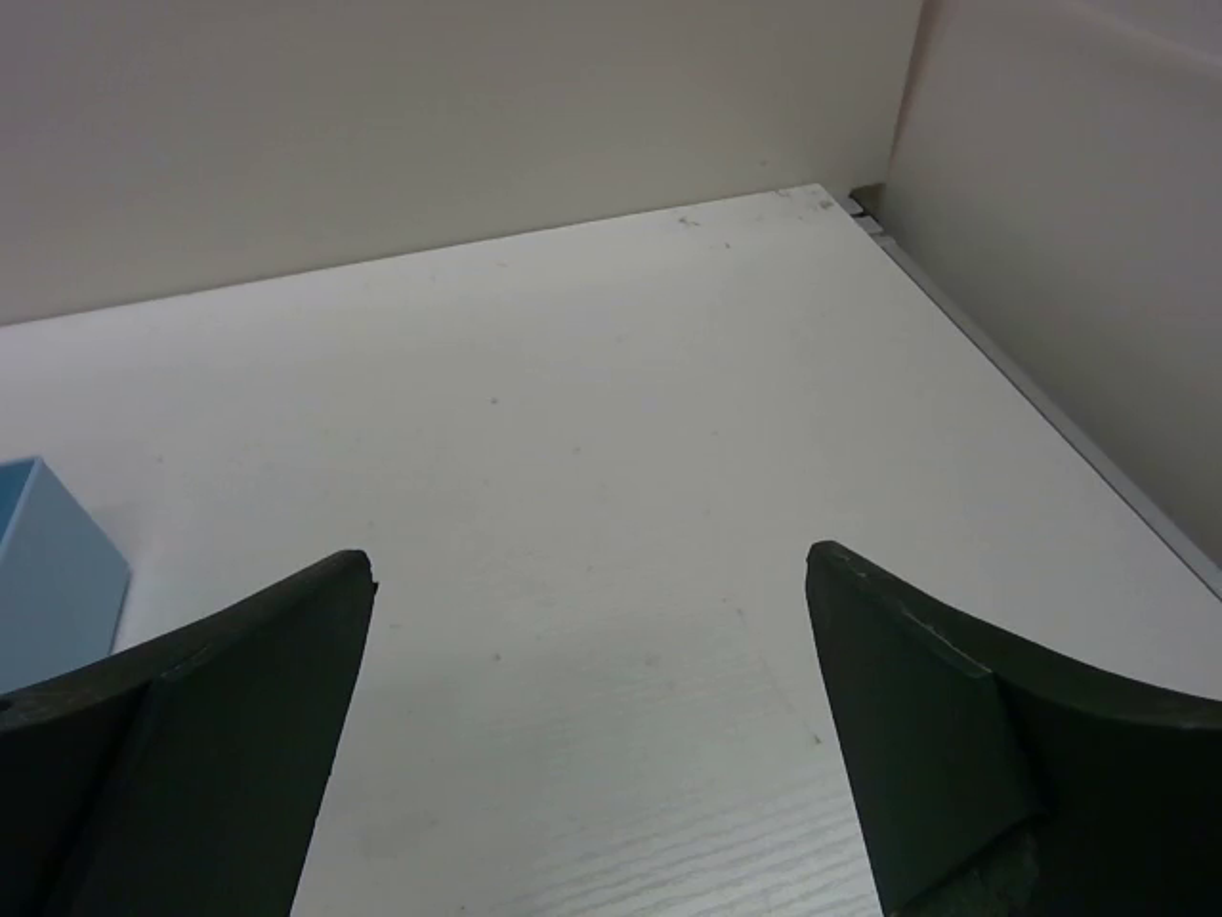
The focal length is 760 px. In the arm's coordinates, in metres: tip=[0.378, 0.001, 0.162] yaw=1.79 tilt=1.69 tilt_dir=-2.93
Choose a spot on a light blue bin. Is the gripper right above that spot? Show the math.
Light blue bin: at (65, 577)
Spot straight below the gripper: (632, 842)
Offset right in the picture ≈ -0.209 m
Offset up in the picture ≈ 0.082 m
Picture right, in the arm's axes = (cos(yaw), sin(yaw)) = (cos(1.79), sin(1.79)) = (-0.217, 0.976)
Picture up, in the arm's axes = (-sin(yaw), cos(yaw)) = (-0.976, -0.217)
Move = offset right * picture right + offset up * picture up = -0.209 * (-0.217, 0.976) + 0.082 * (-0.976, -0.217) = (-0.035, -0.222) m
Target = tip + move = (0.378, 0.001) + (-0.035, -0.222) = (0.343, -0.221) m
Length of the move = sqrt((-0.035)^2 + (-0.222)^2) = 0.225 m
Lined up (within 0.02 m)? 0.225 >= 0.02, so no
